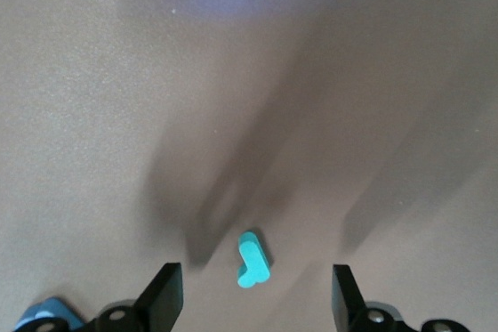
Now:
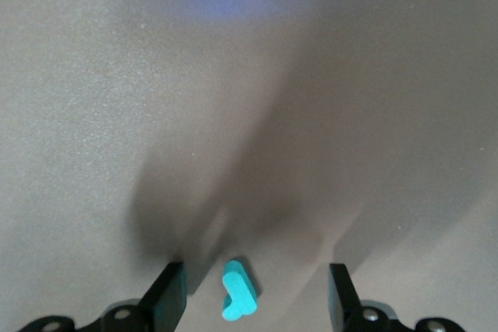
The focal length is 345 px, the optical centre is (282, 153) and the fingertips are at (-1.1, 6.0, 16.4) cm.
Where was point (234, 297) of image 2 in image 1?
[249, 265]
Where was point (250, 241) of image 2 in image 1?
[263, 213]
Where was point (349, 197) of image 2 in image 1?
[355, 174]
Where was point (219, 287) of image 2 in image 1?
[234, 255]
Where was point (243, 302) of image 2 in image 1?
[257, 270]
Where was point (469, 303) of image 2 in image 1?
[461, 275]
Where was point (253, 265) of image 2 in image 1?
[266, 236]
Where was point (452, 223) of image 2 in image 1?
[448, 200]
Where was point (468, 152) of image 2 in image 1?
[463, 133]
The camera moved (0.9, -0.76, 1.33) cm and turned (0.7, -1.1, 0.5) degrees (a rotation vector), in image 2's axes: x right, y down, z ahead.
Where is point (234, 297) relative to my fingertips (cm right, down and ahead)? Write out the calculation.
Same point in image 1: (249, 265)
Lens distortion: small
With the camera's turn undone = (249, 265) rotated by (-0.7, 1.1, -0.5) degrees = (257, 270)
Shift in y = 270 - 297 = -27 px
Pixels from centre = 270 - 153 = 117 px
Depth = (focal length × move down - pixels from centre × move ahead) / shift = (345 × (-0.76) - 117 × 1.33) / (-27) = (-262.2 - 155.61) / (-27) = -417.81 / (-27) = 15.5 cm
Right of the camera = (x - centre x) × depth / focal length = (234 - 282) × 15.5 / 345 = -2.2 cm
Down from the camera = (y - centre y) × depth / focal length = (297 - 153) × 15.5 / 345 = 6.5 cm
From the fingertips = (right, down, depth) - fingertips = (-2.2, 6.5, 15.5) - (-1.1, 6.0, 16.4) = (-1.1, 0.5, -0.9) cm
Is that point where the fingertips would close? yes
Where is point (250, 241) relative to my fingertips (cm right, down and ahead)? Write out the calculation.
Same point in image 1: (263, 213)
Lens distortion: small
With the camera's turn undone = (263, 213) rotated by (-0.7, 1.1, -0.5) degrees = (270, 217)
Shift in y = 217 - 241 = -24 px
Pixels from centre = 217 - 153 = 64 px
Depth = (focal length × move down - pixels from centre × move ahead) / shift = (345 × (-0.76) - 64 × 1.33) / (-24) = (-262.2 - 85.12) / (-24) = -347.32 / (-24) = 14.5 cm
Right of the camera = (x - centre x) × depth / focal length = (250 - 282) × 14.5 / 345 = -1.3 cm
Down from the camera = (y - centre y) × depth / focal length = (241 - 153) × 14.5 / 345 = 3.7 cm
From the fingertips = (right, down, depth) - fingertips = (-1.3, 3.7, 14.5) - (-1.1, 6.0, 16.4) = (-0.2, -2.3, -1.9) cm
Is that point where the fingertips would close? no
